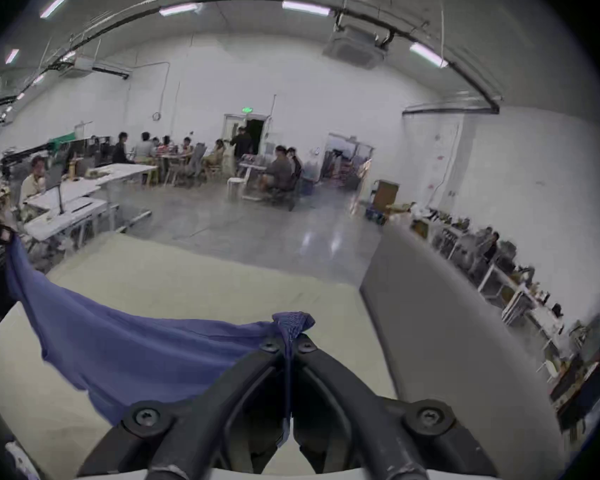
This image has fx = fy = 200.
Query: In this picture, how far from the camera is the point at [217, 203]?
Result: approximately 3.65m
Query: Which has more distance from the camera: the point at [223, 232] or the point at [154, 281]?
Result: the point at [223, 232]
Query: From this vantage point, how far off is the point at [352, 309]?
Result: approximately 1.08m
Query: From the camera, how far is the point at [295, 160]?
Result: approximately 4.66m
